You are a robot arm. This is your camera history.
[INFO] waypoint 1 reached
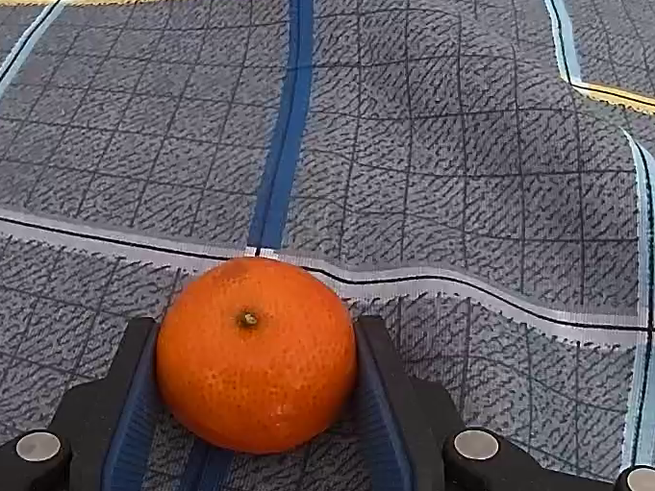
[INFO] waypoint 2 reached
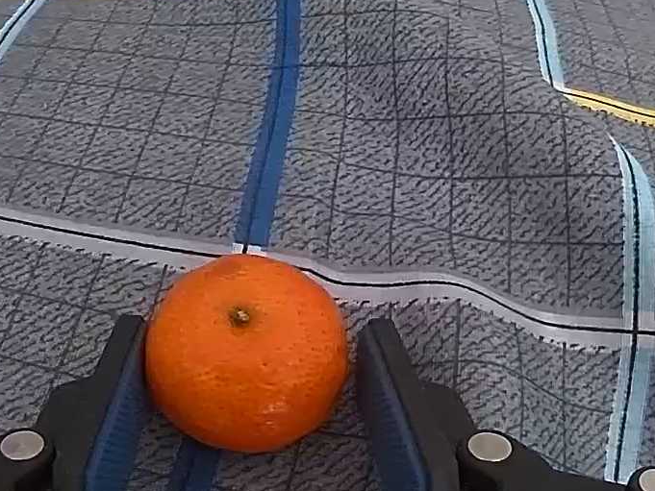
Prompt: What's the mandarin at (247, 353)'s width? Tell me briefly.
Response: I'd estimate 1.5 inches.

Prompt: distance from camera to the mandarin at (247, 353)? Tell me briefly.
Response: The mandarin at (247, 353) sits about 3.9 inches away.

